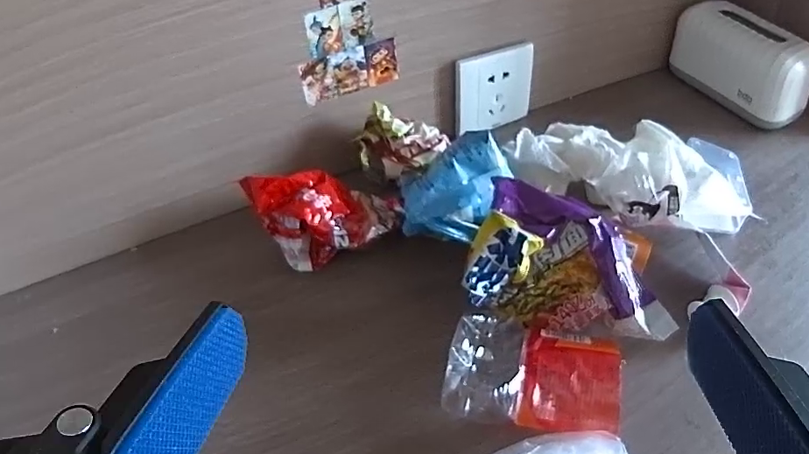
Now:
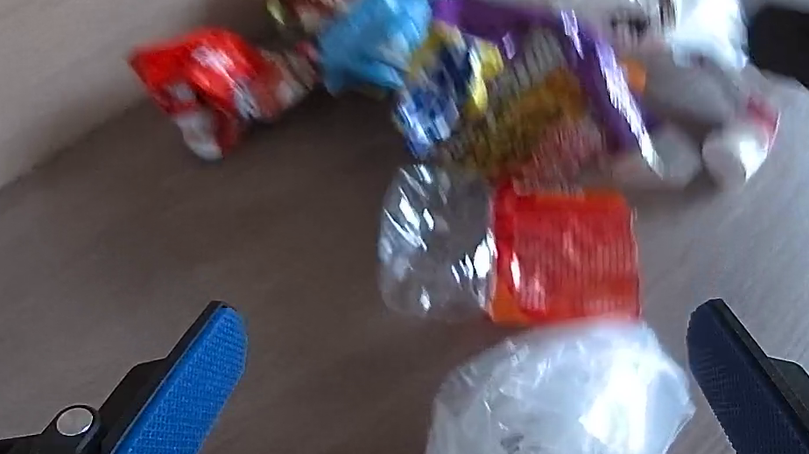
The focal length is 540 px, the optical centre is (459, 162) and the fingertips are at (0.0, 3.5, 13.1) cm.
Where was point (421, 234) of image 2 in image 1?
[472, 360]
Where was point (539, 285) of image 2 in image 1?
[551, 405]
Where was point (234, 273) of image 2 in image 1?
[315, 367]
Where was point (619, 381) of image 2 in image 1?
out of view
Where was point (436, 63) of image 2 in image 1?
[495, 240]
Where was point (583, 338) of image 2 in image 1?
[576, 443]
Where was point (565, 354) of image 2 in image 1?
[563, 452]
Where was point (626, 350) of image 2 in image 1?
out of view
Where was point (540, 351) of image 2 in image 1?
[546, 448]
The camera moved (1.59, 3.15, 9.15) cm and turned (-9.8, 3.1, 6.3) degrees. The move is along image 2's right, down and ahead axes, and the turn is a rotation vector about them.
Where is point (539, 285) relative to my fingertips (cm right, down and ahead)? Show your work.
Match in image 1: (551, 405)
Lens distortion: too large to triangulate
Estimated depth ~ 19.8 cm
Right of the camera = (x - centre x) * depth / focal length = (539 - 459) * 19.8 / 540 = 2.9 cm
Down from the camera = (y - centre y) * depth / focal length = (285 - 162) * 19.8 / 540 = 4.5 cm
From the fingertips = (right, down, depth) - fingertips = (2.9, 4.5, 19.8) - (0.0, 3.5, 13.1) = (2.9, 1.0, 6.7) cm
Would the fingertips close on that exact spot? no
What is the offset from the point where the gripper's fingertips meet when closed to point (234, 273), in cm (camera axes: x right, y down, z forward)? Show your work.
Match in image 1: (315, 367)
Lens distortion: too large to triangulate
Estimated depth ~ 24.9 cm
Right of the camera ~ -11.3 cm
Down from the camera ~ 5.5 cm
From the fingertips = (right, down, depth) - fingertips = (-11.3, 5.5, 24.9) - (0.0, 3.5, 13.1) = (-11.3, 2.0, 11.8) cm
Would the fingertips close on that exact spot? no
